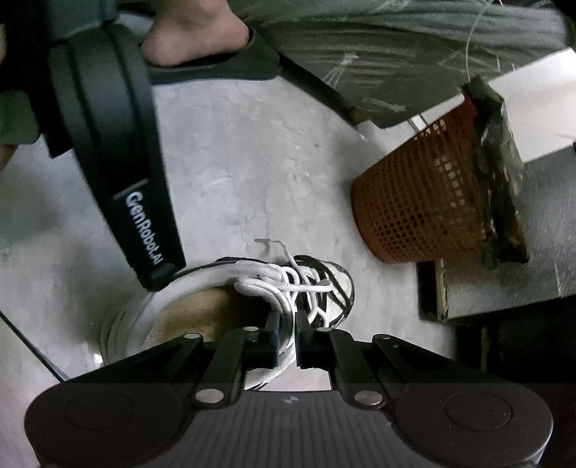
Need depth of the spot at pixel (370, 138) from the camera. A rough figure will do.
569mm.
Camera-to-worn box at (504, 281) range? A rough figure will do.
380mm.
Is the spot at pixel (400, 323) farther from the camera than the spot at pixel (345, 373), or is it the other way around?
The spot at pixel (400, 323).
Is it more than 700mm from the camera to the spot at pixel (248, 155)? Answer yes or no.
No.
Say how far the worn box at (504, 281) is from the spot at pixel (370, 138). A rough figure will do.
433mm.
Estimate the camera's range to the spot at pixel (442, 81). A rough figure will do.
346mm.
Can you estimate how far the spot at pixel (113, 257) is from the spot at pixel (400, 323)? A rough figure will do.
478mm.
At what distance from the camera does the spot at pixel (226, 100) appear? A rough figure will do.
335mm.
